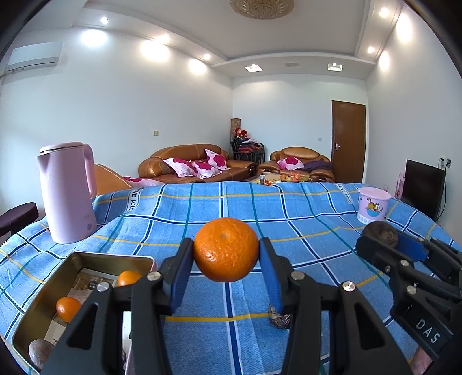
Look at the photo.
Is the width of the orange located at column 227, row 242 smaller than 1.9 centimetres? Answer: No.
To put the pink tin located at column 374, row 199 where the orange located at column 227, row 242 is, should it go right or left in the photo? Answer: Left.
Judging by depth from the camera, is the pink tin located at column 374, row 199 farther or closer than the orange located at column 227, row 242? Answer: Farther.
